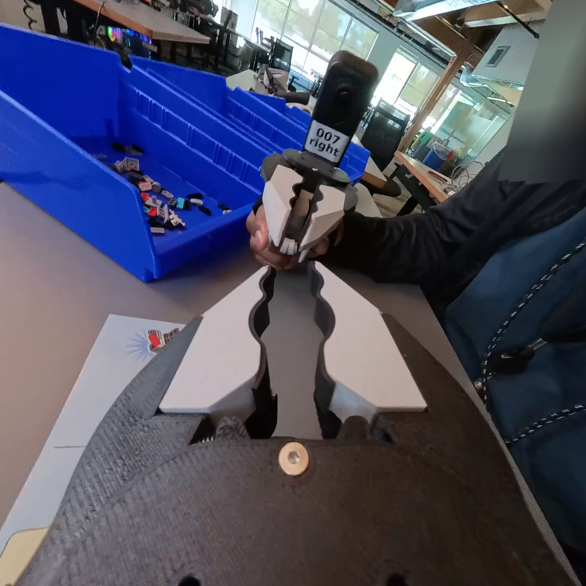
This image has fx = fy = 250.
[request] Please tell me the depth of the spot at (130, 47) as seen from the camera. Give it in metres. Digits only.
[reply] 2.617
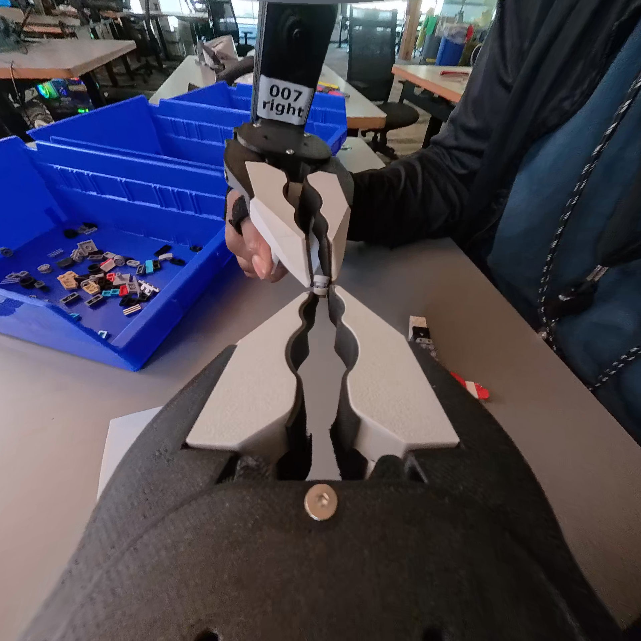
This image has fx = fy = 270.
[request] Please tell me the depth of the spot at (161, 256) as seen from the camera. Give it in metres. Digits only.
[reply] 0.344
